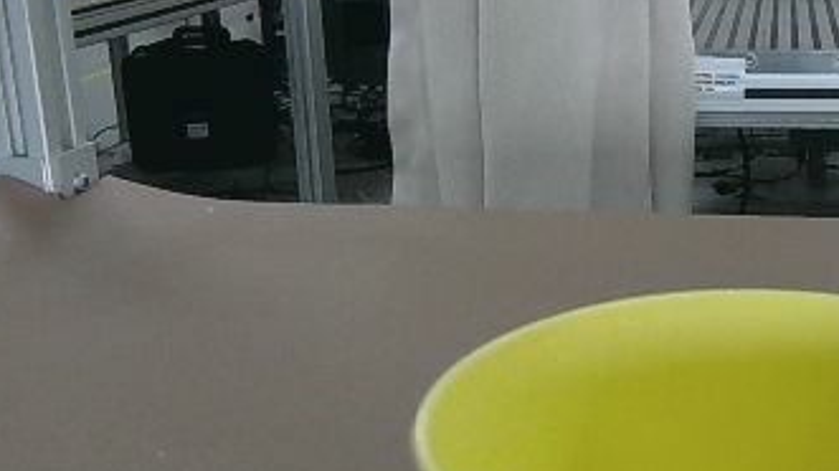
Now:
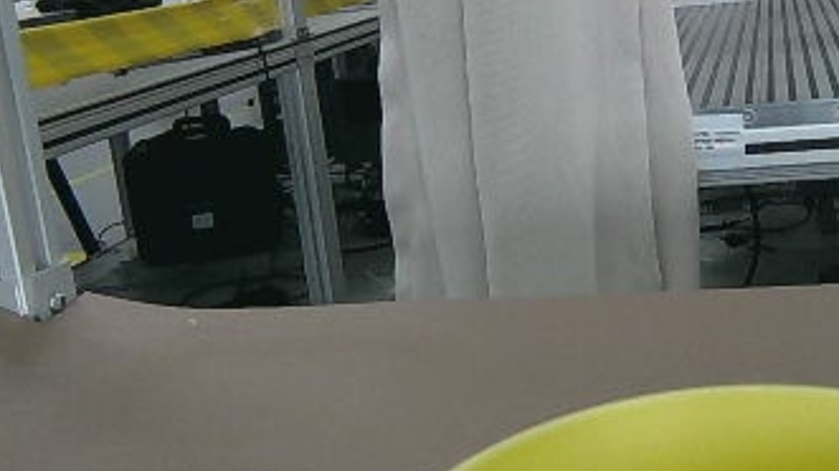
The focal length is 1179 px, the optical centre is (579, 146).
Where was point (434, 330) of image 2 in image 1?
[442, 233]
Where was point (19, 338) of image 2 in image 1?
[44, 212]
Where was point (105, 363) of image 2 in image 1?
[127, 241]
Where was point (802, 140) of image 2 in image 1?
[801, 88]
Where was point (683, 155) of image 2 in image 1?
[683, 95]
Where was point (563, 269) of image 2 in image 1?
[558, 197]
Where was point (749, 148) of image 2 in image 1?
[748, 92]
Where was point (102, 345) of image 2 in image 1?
[124, 225]
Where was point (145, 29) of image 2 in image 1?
out of view
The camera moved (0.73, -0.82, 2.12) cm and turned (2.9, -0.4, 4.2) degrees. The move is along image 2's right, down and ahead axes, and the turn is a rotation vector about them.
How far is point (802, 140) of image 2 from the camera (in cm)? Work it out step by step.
In image 1: (801, 88)
Lens distortion: small
With the camera's turn undone = (801, 88) rotated by (-2.9, 0.4, -4.2) degrees = (807, 131)
Shift in y = 131 − 140 = -9 px, too small to triangulate
Depth ≈ 105.9 cm
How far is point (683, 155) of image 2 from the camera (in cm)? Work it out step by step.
In image 1: (683, 95)
Lens distortion: small
With the camera's turn undone = (683, 95) rotated by (-2.9, 0.4, -4.2) degrees = (689, 147)
Shift in y = 147 − 155 = -8 px, too small to triangulate
Depth ≈ 105.8 cm
